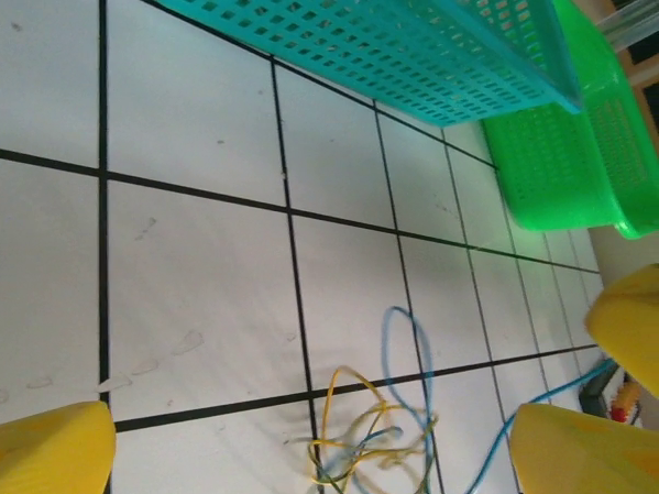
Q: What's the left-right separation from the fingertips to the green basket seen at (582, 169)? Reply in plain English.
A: It comes to 242 mm to the right.
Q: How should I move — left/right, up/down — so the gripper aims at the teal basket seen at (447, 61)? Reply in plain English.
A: 86 mm to the right and 67 mm up in the tool frame.
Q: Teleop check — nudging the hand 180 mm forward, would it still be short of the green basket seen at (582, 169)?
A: Yes
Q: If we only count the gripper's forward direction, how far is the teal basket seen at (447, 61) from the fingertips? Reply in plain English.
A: 229 mm along the approach axis.
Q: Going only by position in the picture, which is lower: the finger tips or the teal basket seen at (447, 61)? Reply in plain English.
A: The finger tips are lower in the picture.
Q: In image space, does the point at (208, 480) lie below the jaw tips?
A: Yes.
